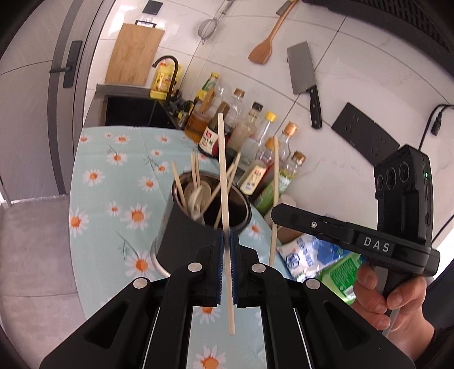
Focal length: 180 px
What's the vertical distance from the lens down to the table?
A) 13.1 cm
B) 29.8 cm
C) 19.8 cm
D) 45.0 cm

B

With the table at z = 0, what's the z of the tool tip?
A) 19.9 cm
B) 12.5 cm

A

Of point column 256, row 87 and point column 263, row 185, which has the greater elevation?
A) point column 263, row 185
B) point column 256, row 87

B

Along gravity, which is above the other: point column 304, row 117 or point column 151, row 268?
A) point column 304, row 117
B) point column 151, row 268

A

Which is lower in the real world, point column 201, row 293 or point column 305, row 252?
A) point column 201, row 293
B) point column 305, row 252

B

